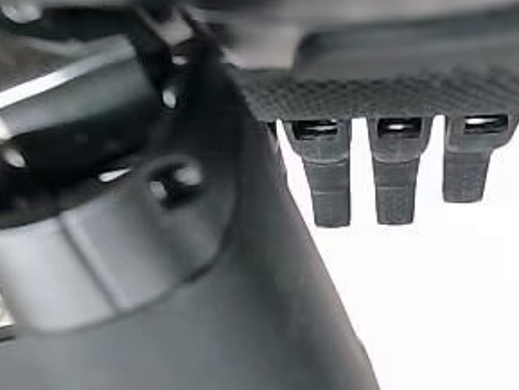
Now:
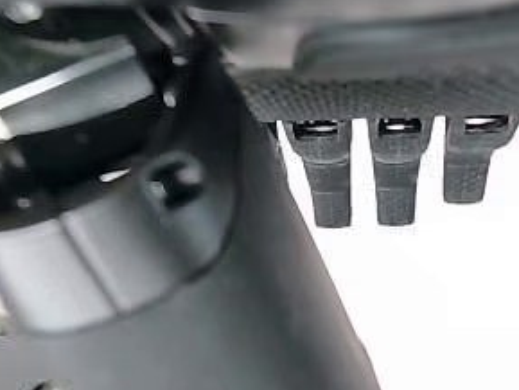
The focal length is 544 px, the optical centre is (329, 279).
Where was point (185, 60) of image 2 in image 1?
on the gripper
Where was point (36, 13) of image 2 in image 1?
on the gripper
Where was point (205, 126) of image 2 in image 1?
on the gripper
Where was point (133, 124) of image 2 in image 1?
on the gripper
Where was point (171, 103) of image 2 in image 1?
on the gripper
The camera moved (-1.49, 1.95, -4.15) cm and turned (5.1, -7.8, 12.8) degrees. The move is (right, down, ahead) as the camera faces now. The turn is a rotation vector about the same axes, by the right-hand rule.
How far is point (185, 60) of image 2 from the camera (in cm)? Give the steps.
Match in image 1: it moves with the camera, so can't triangulate
Estimated depth ≈ 5.6 cm
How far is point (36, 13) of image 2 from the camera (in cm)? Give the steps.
Match in image 1: it moves with the camera, so can't triangulate
Estimated depth ≈ 5.0 cm
